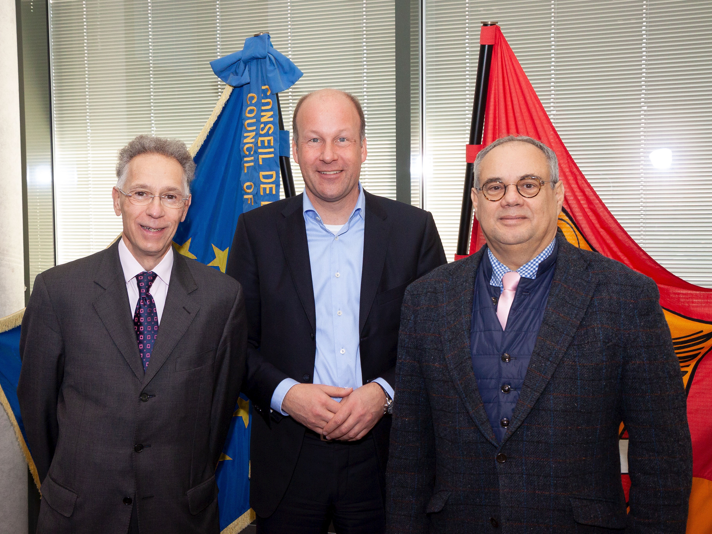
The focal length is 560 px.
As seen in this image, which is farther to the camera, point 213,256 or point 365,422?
point 213,256

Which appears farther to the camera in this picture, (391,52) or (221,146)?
(391,52)

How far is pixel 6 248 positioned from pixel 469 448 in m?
2.50

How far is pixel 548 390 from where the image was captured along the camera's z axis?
1.32 m

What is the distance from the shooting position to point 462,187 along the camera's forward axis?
311cm

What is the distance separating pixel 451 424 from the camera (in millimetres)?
1389

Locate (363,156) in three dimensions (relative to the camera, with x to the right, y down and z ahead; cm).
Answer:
(2, -37, 186)

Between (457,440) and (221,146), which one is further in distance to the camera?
(221,146)

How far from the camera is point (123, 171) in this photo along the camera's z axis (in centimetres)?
161

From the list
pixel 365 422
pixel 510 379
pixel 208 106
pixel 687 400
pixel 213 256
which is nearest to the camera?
pixel 510 379

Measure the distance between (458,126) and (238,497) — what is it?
222 centimetres

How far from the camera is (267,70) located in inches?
99.9

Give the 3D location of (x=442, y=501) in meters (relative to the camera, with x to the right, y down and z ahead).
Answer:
(0.21, 0.58, 1.39)

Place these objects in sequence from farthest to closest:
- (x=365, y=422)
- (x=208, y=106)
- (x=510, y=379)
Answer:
1. (x=208, y=106)
2. (x=365, y=422)
3. (x=510, y=379)

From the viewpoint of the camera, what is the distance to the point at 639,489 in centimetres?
134

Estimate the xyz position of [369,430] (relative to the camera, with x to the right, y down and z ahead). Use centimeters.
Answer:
(4, 49, 168)

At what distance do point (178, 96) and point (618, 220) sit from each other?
258 centimetres

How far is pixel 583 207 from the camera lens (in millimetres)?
2442

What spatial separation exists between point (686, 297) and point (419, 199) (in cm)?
138

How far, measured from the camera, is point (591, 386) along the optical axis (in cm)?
131

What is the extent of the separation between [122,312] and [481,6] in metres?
2.54

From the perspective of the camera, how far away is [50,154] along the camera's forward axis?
11.1 feet

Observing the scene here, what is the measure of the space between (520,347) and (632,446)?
36cm
